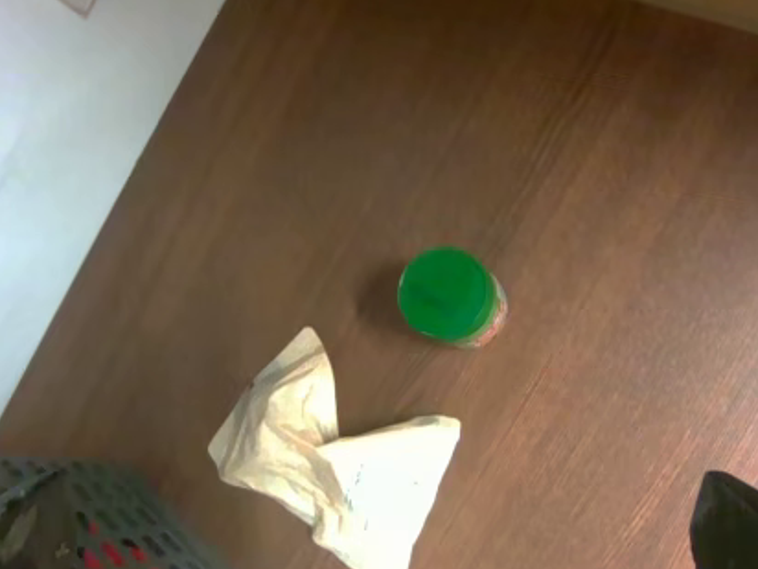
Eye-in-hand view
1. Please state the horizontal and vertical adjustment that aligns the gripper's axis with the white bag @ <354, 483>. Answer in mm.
28 to the left; 254 down
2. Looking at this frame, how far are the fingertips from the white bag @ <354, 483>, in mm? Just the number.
378
